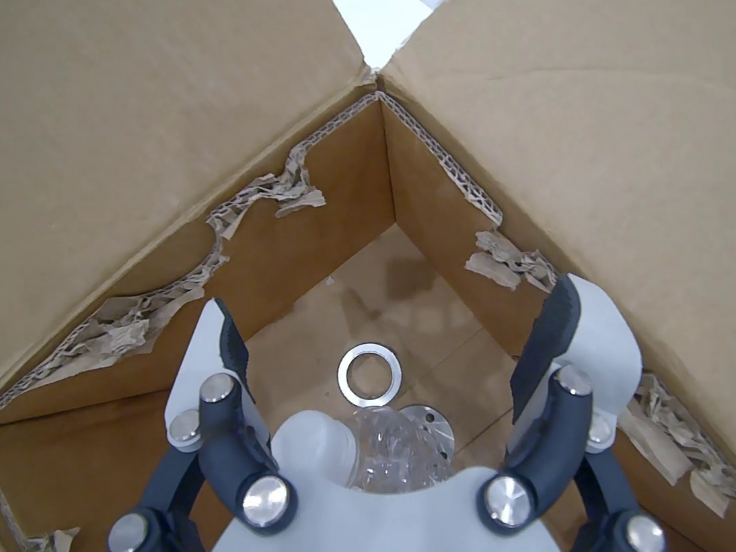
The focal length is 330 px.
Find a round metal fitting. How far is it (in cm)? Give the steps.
Location: (368, 347)
Edge pixels: (369, 342), (369, 406)
Size in pixels = 406 - 342 = 64 px
Real size ≈ 4.9 cm
Distance = focal length × real size / size in pixels = 330 × 4.9 / 64 = 25.3 cm
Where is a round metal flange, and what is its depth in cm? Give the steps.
Location: (425, 417)
Edge pixels: (412, 405), (455, 448)
Size in pixels = √((455 - 412)² + (448 - 405)²) = 61 px
Real size ≈ 4.4 cm
Distance = focal length × real size / size in pixels = 330 × 4.4 / 61 = 23.8 cm
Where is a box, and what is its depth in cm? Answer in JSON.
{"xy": [619, 106], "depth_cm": 10.9}
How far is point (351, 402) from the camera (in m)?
0.263
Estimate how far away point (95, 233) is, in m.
0.110
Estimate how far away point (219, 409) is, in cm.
7.5
